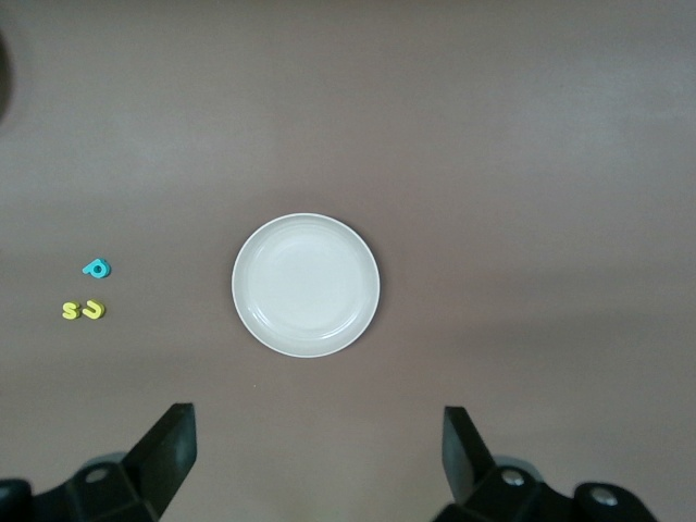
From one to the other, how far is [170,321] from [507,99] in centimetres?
55.2

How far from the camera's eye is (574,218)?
1.855 feet

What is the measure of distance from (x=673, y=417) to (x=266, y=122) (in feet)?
2.34

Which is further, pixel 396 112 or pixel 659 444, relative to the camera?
pixel 659 444

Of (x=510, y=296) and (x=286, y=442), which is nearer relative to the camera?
(x=510, y=296)

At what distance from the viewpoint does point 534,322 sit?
0.59 meters

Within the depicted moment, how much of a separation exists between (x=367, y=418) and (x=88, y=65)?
615 mm

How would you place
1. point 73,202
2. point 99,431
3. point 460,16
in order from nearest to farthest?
1. point 460,16
2. point 73,202
3. point 99,431

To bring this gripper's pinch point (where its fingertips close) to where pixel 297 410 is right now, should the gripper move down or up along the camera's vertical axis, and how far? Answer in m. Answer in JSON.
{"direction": "down", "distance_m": 0.158}

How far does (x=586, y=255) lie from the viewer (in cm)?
57.3

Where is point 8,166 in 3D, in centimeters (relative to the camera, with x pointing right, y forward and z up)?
(-46.9, 57.1, 13.1)

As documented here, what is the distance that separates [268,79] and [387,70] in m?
0.15

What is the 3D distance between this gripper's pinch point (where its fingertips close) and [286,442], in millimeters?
517

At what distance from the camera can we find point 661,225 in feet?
1.85

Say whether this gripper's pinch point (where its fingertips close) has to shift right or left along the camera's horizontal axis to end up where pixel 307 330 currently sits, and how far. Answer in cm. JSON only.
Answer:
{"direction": "left", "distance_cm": 5.0}

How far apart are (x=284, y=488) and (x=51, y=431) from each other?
0.36m

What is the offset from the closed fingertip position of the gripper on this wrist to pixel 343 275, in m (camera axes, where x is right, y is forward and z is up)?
(0.000, 0.415, 0.042)

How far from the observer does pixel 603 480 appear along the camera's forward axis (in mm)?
623

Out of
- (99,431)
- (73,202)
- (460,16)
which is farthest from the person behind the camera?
(99,431)

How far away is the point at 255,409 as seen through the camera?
62.1 cm

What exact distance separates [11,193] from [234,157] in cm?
31.7

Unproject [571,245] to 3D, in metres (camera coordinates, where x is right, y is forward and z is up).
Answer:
(0.302, 0.572, 0.024)

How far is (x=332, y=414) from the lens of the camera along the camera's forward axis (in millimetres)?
620

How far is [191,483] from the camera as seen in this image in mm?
644

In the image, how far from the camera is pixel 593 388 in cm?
60.3

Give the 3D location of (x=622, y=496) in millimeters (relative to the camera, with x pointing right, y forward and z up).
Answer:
(61, 94, -53)

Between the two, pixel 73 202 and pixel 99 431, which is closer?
pixel 73 202
